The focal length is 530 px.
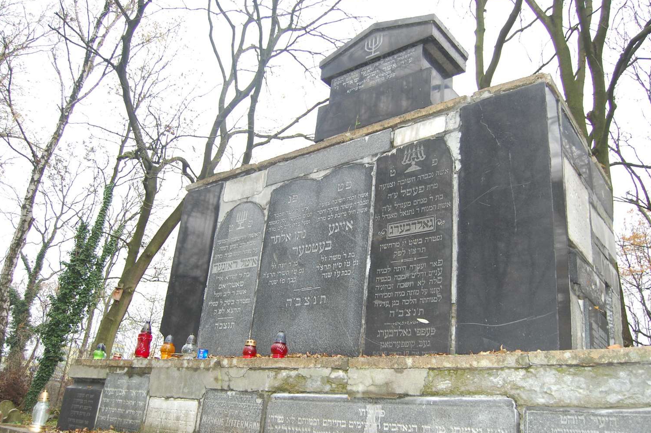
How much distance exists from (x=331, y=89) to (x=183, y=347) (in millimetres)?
3762

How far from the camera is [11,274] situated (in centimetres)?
1605

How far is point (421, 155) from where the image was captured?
5178 mm

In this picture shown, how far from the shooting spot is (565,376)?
316 cm

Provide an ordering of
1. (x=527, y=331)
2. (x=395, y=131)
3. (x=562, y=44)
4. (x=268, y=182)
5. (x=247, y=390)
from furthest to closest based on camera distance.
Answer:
(x=562, y=44)
(x=268, y=182)
(x=395, y=131)
(x=247, y=390)
(x=527, y=331)

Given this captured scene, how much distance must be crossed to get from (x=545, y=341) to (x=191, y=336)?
3.80 m

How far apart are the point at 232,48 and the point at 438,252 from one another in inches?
447

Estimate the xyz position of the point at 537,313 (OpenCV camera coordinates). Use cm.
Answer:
(155, 71, 391)

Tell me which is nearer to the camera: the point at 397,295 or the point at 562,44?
the point at 397,295

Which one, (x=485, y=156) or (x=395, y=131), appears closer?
(x=485, y=156)

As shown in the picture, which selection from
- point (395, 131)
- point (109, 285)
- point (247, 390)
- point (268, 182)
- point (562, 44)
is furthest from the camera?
point (109, 285)

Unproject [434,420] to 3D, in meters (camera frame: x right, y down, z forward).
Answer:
(0.72, 1.34, 3.48)

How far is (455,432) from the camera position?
11.0 feet

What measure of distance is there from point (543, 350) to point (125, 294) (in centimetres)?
1006

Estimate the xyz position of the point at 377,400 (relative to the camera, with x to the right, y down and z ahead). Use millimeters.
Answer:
(373, 1326, 3819)

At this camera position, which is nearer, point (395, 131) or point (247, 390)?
point (247, 390)

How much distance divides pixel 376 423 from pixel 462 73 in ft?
14.4

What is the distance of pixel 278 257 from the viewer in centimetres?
598

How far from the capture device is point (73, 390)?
6360 mm

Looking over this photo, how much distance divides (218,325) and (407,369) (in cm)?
311

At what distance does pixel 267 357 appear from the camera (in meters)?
5.09

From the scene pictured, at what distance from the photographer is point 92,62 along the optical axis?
17223 millimetres

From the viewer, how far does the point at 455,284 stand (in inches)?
174
